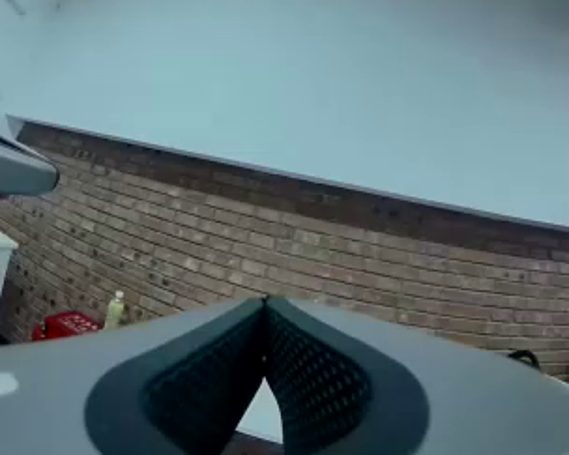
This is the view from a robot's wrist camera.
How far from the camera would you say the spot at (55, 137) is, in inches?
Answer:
54.6 in.
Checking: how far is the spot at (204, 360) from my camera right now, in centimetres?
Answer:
8.2 cm.
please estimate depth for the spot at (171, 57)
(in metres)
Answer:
1.199 m.
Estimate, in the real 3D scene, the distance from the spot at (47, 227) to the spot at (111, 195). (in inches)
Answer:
18.7 in.
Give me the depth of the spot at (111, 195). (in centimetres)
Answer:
130.2 cm.
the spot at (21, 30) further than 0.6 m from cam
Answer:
Yep.
